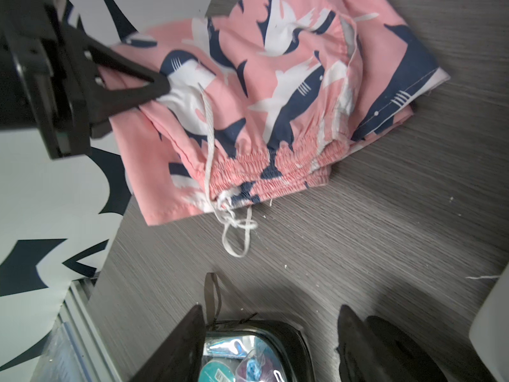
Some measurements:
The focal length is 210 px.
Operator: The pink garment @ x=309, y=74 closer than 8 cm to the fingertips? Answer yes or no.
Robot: No.
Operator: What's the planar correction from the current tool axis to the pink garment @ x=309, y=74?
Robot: 3.7 cm right; 8.9 cm up.
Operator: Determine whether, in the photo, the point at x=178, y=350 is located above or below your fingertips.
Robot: Below.
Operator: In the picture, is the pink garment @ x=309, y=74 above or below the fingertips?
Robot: Above.
